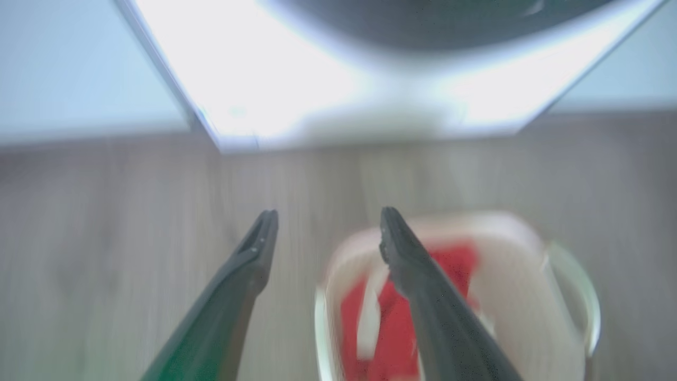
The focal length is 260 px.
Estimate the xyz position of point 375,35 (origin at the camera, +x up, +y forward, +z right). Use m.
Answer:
(0.148, 0.262, 0.040)

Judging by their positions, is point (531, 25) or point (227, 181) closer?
point (531, 25)

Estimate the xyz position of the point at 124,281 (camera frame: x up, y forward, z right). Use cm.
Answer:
(-15.8, 40.1, -33.5)

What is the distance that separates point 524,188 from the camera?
51.2 centimetres

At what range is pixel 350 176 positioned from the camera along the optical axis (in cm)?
49.5

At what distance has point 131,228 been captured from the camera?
1.428 ft

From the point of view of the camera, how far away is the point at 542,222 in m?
0.48

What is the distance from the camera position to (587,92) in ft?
1.55

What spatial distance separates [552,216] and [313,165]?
475 millimetres

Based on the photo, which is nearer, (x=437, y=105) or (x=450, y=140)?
(x=437, y=105)

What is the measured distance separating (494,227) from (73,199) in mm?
687

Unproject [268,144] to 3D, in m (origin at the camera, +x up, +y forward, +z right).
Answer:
(0.070, 0.483, -0.125)

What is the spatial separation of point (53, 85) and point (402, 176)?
1.777 ft

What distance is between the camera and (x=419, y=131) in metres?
0.50

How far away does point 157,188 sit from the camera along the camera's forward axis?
0.47 m

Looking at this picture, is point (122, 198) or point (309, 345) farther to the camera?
point (122, 198)

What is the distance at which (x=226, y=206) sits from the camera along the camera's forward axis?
1.504ft

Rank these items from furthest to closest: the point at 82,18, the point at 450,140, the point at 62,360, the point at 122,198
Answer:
the point at 450,140 > the point at 122,198 > the point at 62,360 > the point at 82,18

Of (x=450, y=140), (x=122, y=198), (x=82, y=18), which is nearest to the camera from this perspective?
(x=82, y=18)

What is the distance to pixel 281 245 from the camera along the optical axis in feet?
1.43

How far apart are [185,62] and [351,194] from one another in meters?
0.32

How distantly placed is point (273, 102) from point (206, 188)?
0.21 metres

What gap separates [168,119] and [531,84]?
0.59 meters
